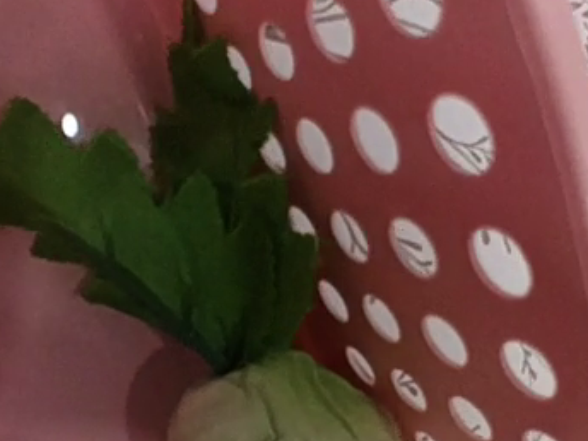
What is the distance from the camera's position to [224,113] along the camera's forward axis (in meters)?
0.095

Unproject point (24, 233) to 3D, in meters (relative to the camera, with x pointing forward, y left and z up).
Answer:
(0.103, 0.051, -0.002)

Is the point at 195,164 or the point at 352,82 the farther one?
the point at 195,164

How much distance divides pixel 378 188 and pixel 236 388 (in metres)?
0.038

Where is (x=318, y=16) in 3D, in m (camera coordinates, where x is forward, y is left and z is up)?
(0.067, -0.003, 0.025)

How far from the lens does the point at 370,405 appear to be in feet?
0.316

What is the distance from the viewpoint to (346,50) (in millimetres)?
66

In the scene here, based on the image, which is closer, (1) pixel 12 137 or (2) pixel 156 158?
(1) pixel 12 137

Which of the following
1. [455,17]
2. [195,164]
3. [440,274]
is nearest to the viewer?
[455,17]

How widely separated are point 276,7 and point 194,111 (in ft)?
0.098

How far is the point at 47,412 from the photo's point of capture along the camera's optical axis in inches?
4.19

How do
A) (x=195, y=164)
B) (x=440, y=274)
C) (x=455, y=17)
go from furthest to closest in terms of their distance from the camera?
(x=195, y=164), (x=440, y=274), (x=455, y=17)

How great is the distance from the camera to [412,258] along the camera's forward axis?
0.249 ft

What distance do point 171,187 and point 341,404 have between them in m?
0.047

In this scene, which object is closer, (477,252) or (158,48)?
(477,252)

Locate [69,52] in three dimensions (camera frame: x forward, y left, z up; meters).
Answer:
(0.103, 0.043, 0.033)

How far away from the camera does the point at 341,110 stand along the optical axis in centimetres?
7.4

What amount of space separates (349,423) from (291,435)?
1.0cm

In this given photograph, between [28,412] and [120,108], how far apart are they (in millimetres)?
63

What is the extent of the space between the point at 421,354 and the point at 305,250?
2.4cm

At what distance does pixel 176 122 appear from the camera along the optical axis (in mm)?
102

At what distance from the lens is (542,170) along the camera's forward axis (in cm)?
5.0

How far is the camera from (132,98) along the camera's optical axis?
0.109m
